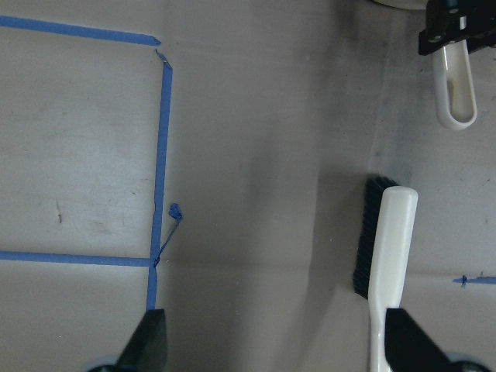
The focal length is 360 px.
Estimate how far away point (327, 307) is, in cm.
44.2
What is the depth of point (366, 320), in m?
0.45
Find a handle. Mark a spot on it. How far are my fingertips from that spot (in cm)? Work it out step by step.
Where the fingertips would meet: pixel (277, 316), depth ≈ 16.0 cm
Handle: pixel (398, 204), depth ≈ 37.1 cm
Ahead = object depth − fingertip depth = 37.1 − 16.0 = 21.1 cm
Right of the fingertips ≈ 14.1 cm
Down from the fingertips ≈ -3.8 cm
Straight-line distance = √(ahead² + right² + down²) = √(21.1² + 14.1² + (-3.8)²) = 25.7 cm
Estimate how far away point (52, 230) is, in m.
0.39
